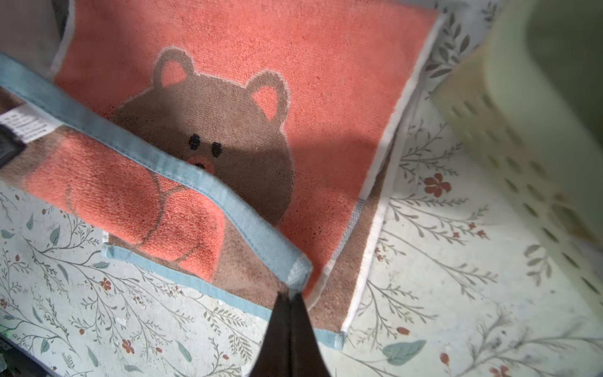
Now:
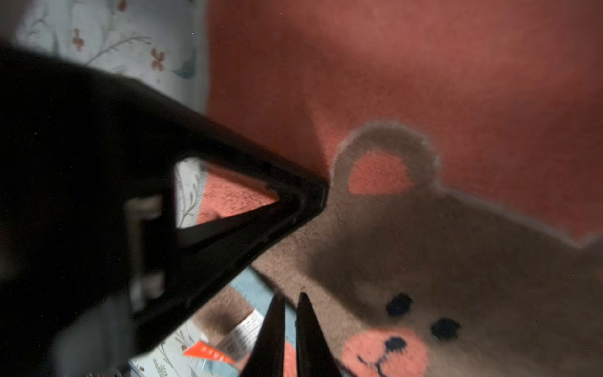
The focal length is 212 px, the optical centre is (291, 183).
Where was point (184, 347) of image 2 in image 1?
[81, 330]
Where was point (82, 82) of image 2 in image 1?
moved
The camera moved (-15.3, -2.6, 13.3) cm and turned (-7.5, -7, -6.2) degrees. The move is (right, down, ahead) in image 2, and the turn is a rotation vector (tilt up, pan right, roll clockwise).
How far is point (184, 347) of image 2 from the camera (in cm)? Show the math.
Match in image 1: (81, 330)
Lens distortion: small, but non-square pixels can throw off triangulation
Estimated depth ≈ 18.6 cm
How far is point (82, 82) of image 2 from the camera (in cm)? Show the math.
Match in image 1: it moved, so can't triangulate
Estimated depth ≈ 3.6 cm
